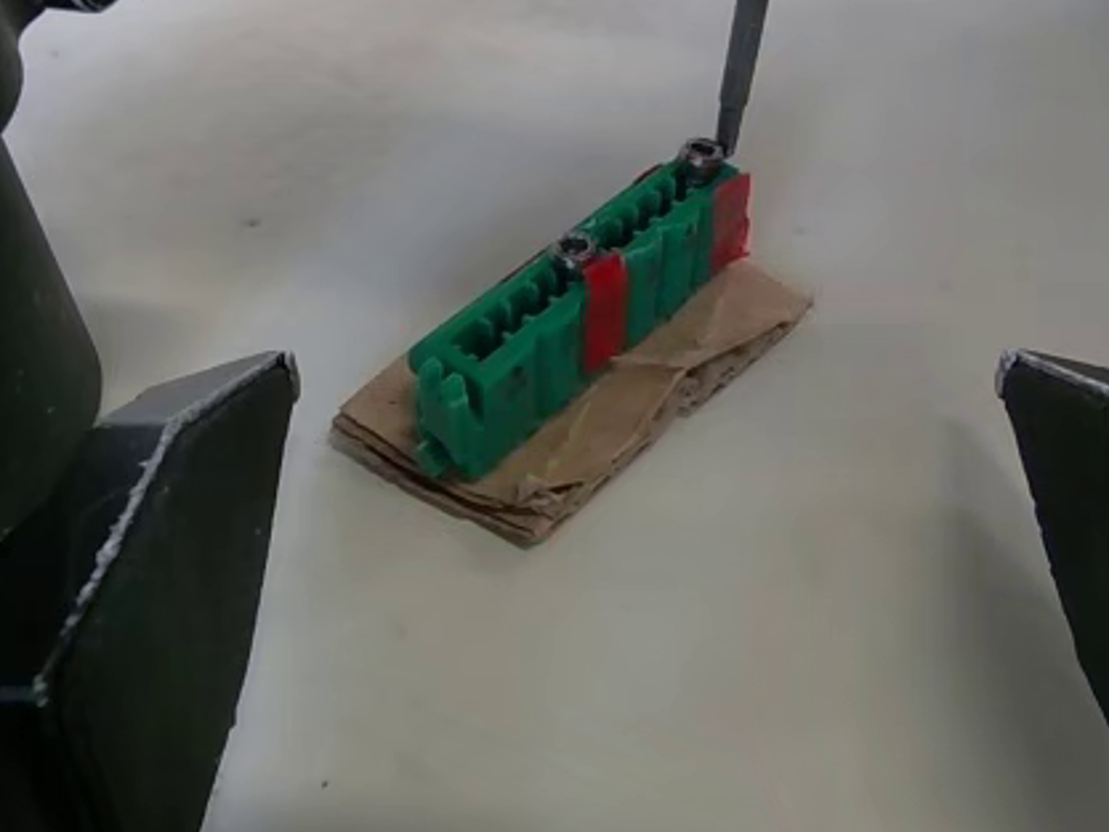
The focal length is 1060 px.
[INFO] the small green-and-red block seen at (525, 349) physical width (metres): 0.014
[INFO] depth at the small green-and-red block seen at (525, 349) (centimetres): 10.4
